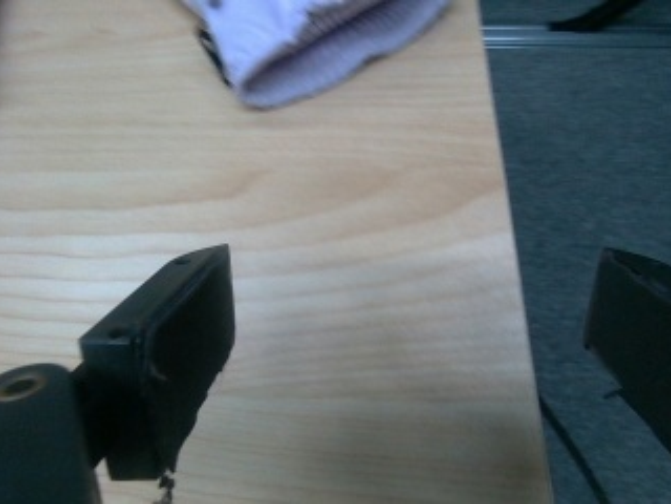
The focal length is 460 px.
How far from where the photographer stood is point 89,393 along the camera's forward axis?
0.215 ft

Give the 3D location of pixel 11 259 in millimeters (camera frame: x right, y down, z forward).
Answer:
(-117, 3, 172)

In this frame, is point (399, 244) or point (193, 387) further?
point (399, 244)

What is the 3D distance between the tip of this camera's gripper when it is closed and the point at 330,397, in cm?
4.4

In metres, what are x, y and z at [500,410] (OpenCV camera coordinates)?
(0.046, 0.044, 0.125)

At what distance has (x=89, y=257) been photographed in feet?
0.55

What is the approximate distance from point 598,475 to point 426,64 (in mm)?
688

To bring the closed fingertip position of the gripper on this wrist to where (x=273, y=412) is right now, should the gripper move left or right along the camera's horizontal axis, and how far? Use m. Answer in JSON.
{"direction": "left", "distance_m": 0.033}

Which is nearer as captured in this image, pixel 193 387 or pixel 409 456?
pixel 193 387

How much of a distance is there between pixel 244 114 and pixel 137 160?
0.05 meters

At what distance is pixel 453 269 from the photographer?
0.486ft

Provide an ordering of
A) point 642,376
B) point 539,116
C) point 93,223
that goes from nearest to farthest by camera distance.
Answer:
point 642,376
point 93,223
point 539,116

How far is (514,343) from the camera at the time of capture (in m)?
0.13

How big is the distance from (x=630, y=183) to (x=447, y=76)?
2.861 feet

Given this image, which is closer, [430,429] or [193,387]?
[193,387]

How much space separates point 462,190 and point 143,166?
127 millimetres

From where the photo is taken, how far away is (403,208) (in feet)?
0.54

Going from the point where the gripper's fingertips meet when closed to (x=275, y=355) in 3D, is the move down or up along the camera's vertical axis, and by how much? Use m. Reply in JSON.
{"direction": "down", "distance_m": 0.025}

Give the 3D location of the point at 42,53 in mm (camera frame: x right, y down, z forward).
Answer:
(-147, -100, 238)

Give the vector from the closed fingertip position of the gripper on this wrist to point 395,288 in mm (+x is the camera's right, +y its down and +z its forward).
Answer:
(4, 5, 35)

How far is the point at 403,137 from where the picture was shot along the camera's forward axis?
182 mm

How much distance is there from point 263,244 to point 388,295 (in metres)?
0.05

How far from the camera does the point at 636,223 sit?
830mm

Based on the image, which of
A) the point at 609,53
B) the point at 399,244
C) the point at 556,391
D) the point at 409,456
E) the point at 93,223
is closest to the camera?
the point at 409,456

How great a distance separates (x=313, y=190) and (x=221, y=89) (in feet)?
0.25

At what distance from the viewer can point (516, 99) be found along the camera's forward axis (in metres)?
1.02

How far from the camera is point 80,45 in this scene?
0.24m
